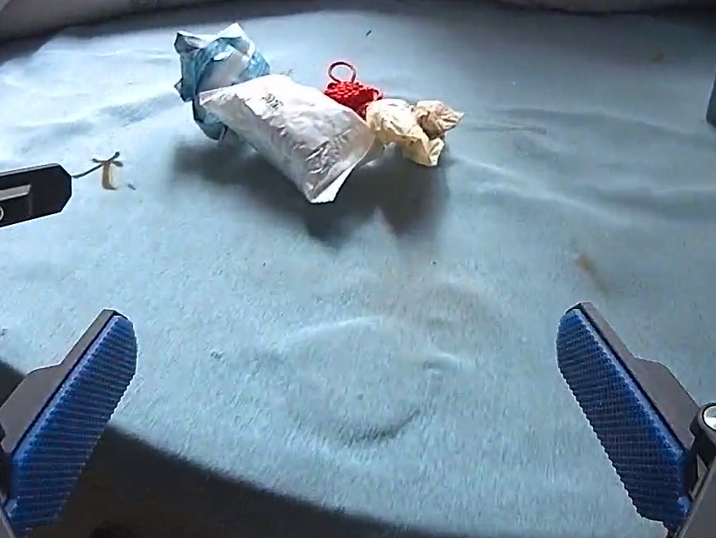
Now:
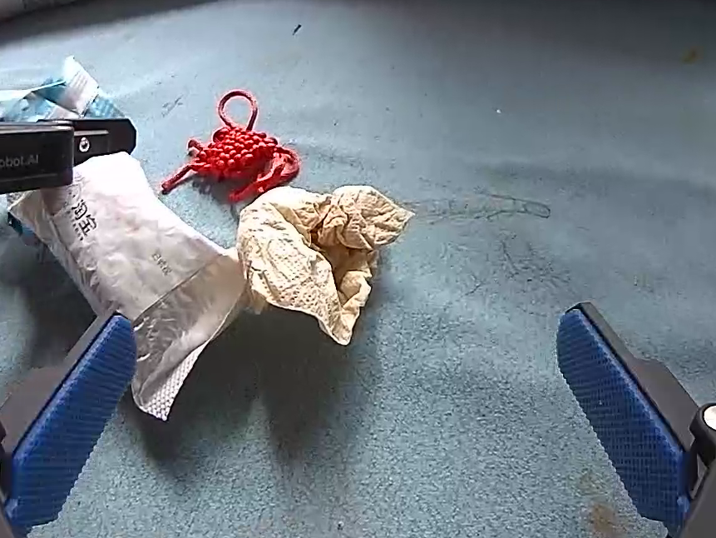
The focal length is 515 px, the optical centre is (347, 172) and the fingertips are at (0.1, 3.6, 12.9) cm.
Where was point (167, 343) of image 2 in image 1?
[332, 163]
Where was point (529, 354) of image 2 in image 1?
[536, 190]
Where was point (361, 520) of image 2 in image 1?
[446, 259]
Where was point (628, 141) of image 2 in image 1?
[603, 102]
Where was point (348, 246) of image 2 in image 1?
[428, 128]
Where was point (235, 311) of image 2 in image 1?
[369, 152]
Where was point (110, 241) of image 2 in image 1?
[294, 111]
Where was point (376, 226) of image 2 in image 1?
[443, 119]
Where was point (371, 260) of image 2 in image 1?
[441, 137]
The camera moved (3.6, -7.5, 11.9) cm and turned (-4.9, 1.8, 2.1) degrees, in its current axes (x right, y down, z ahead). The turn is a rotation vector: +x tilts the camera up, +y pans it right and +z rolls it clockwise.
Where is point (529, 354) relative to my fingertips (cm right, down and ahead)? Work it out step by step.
Same point in image 1: (536, 190)
Lens distortion: too large to triangulate
Depth ≈ 15.1 cm
Right of the camera ≈ 5.9 cm
Down from the camera ≈ 5.8 cm
Offset = (right, down, depth) − fingertips = (5.9, 5.8, 15.1) − (0.1, 3.6, 12.9) = (5.8, 2.2, 2.2) cm
Would closing now pinch that exact spot? no
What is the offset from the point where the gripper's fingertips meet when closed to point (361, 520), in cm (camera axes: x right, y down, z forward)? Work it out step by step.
Same point in image 1: (446, 259)
Lens distortion: too large to triangulate
Depth ≈ 11.4 cm
Right of the camera ≈ 0.4 cm
Down from the camera ≈ 9.2 cm
Offset = (right, down, depth) − fingertips = (0.4, 9.2, 11.4) − (0.1, 3.6, 12.9) = (0.3, 5.6, -1.5) cm
Would closing now pinch that exact spot? no
